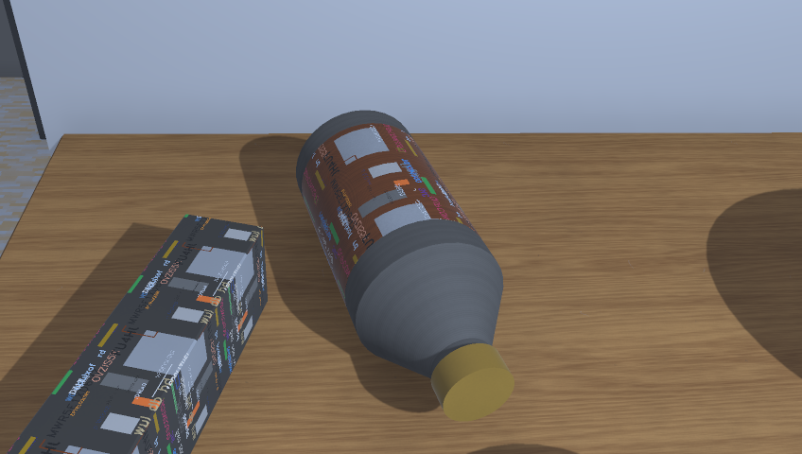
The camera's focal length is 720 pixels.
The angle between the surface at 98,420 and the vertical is 90 deg.
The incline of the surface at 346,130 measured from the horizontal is 19 deg.
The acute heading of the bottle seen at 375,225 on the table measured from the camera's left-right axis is 71 deg.
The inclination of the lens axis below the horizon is 37 deg.
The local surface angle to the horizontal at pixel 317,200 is 73 deg.
